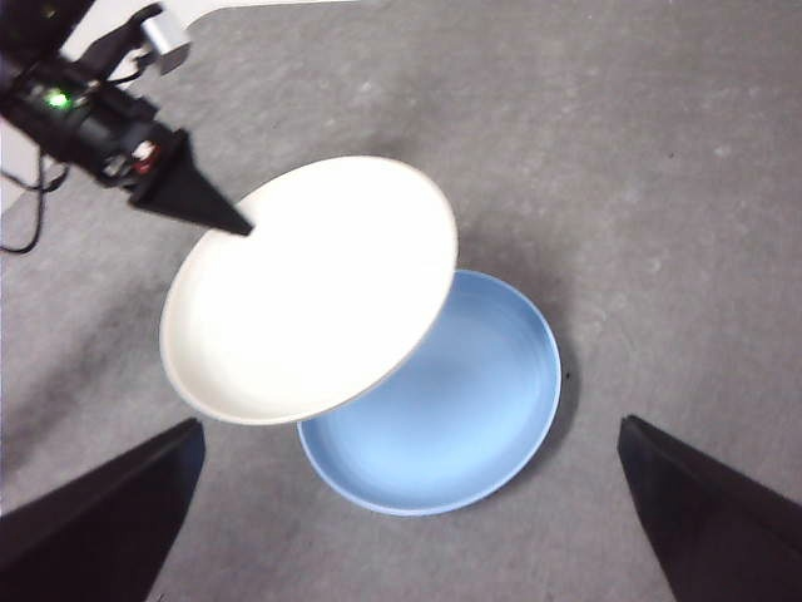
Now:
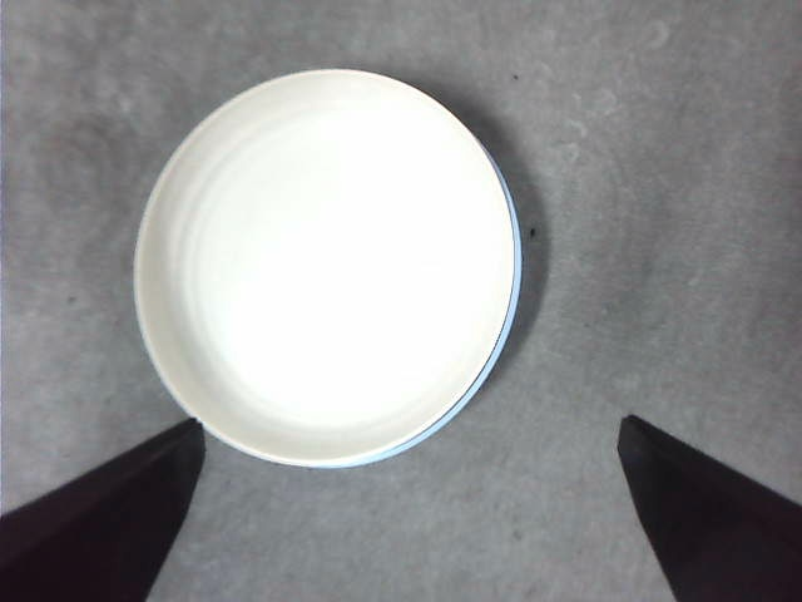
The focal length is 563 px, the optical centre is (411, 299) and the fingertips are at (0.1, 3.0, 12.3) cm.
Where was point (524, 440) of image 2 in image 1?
[558, 522]
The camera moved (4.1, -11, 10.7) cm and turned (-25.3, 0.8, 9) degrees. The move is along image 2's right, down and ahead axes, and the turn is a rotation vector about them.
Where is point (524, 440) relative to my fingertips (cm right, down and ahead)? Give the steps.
Same point in image 1: (558, 522)
Lens distortion: small
Corrected for the turn = (558, 522) rotated by (25.3, -0.8, -9) degrees = (553, 240)
Disparity in y = 240 - 440 = -200 px
Pixels from centre = 240 - 299 = -59 px
Depth = (focal length * move down - pixels from centre * move ahead) / disparity = (563 * (-11) - (-59) * 10.7) / (-200) = (-6193 - (-631.3)) / (-200) = -5561.7 / (-200) = 27.8 cm
Right of the camera = (x - centre x) * depth / focal length = (524 - 411) * 27.8 / 563 = 5.6 cm
Down from the camera = (y - centre y) * depth / focal length = (440 - 299) * 27.8 / 563 = 7.0 cm
From the fingertips = (right, down, depth) - fingertips = (5.6, 7.0, 27.8) - (0.1, 3.0, 12.3) = (5.5, 4.0, 15.5) cm
Between the fingers? no
